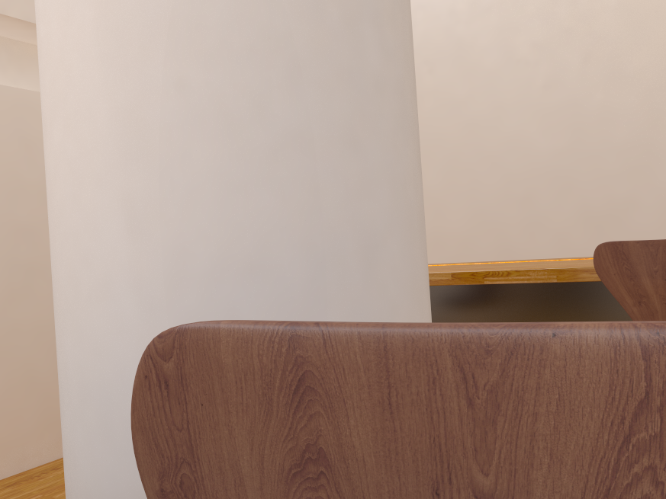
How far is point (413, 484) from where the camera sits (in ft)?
1.16

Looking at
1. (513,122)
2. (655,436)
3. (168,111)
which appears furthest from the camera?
(513,122)

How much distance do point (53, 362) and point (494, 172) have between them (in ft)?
11.2

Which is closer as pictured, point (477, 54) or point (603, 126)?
point (603, 126)

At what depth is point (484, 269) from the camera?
8.03ft

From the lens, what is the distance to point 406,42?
2.35 feet

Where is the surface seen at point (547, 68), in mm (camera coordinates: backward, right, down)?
(-4695, 1479, -1248)

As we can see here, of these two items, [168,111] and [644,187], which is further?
[644,187]

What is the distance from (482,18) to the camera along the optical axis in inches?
193

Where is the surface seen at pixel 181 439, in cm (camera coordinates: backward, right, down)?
(-42, -9, 12)

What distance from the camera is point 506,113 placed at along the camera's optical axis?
4.85 m

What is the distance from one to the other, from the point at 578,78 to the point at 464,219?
4.07 ft

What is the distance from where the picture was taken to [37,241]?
97.5 inches

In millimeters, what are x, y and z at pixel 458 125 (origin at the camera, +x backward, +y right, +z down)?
(-5024, 926, -921)

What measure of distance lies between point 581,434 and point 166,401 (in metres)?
0.25

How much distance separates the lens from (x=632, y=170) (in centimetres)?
446

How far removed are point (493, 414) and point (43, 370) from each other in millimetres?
2455

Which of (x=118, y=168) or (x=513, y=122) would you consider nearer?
(x=118, y=168)

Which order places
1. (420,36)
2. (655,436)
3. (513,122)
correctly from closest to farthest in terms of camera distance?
(655,436), (513,122), (420,36)

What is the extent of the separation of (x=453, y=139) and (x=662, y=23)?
1.52 meters

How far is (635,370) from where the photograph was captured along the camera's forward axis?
0.99ft

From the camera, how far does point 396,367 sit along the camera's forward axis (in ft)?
1.19

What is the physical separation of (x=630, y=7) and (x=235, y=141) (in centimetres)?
458
